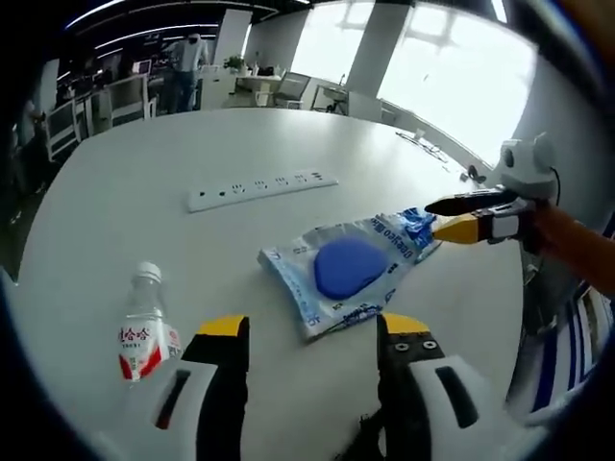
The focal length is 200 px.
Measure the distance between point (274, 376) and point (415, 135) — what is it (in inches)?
66.54

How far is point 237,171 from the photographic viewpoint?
1.152 ft

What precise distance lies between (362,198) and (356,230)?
127mm

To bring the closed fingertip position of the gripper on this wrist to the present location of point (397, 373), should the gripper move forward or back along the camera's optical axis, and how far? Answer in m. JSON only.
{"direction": "back", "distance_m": 0.067}

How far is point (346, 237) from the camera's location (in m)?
0.277

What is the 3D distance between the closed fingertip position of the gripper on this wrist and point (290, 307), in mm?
86

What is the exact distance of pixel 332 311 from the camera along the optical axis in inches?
7.83

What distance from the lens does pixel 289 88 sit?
205.4cm

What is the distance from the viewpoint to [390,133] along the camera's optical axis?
1.074 m

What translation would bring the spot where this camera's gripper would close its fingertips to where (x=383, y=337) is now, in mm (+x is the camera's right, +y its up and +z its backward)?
(37, -2, 40)

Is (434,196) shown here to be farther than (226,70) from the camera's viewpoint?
No

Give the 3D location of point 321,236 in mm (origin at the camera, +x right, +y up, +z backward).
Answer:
(11, -10, -266)

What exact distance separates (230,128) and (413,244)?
556 mm

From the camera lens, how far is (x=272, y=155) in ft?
1.414

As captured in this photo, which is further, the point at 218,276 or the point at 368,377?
the point at 218,276

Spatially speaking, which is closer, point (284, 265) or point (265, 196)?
point (284, 265)

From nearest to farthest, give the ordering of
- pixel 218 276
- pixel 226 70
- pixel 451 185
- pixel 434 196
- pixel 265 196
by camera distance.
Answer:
pixel 218 276, pixel 265 196, pixel 434 196, pixel 451 185, pixel 226 70

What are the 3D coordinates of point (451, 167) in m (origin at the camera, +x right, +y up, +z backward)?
(0.889, 0.397, -1.041)

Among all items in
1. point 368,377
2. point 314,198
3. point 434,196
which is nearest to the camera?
point 368,377

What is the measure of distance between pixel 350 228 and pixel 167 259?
25.1 centimetres

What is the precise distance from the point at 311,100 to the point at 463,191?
2884 mm

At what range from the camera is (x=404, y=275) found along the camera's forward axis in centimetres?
25.5

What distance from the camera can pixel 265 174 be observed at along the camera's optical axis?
36.6 centimetres

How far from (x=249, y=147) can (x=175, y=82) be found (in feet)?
7.207

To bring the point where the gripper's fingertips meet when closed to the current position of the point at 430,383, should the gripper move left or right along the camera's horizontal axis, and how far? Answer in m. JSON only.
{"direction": "right", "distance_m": 0.042}

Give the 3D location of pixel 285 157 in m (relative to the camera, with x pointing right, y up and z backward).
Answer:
(-0.063, 0.165, -0.440)

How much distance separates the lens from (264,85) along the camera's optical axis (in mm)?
2702
